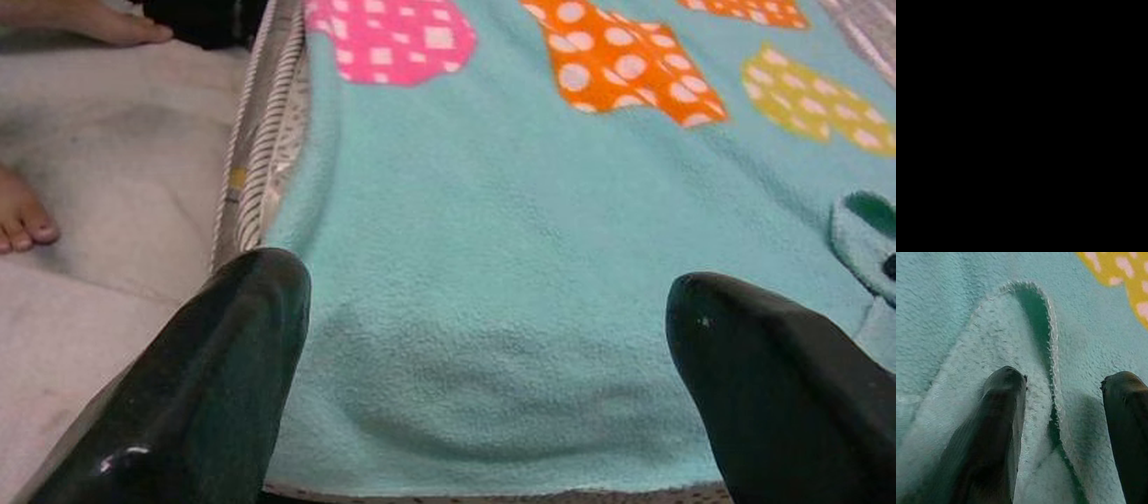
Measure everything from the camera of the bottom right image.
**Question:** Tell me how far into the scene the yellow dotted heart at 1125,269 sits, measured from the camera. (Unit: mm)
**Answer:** 178 millimetres

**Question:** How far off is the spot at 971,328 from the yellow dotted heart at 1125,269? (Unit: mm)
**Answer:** 139 millimetres

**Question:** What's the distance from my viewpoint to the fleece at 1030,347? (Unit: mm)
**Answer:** 110 millimetres

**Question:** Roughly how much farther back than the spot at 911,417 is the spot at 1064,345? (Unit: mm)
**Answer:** 27 millimetres

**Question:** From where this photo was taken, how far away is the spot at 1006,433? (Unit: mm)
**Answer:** 65 millimetres

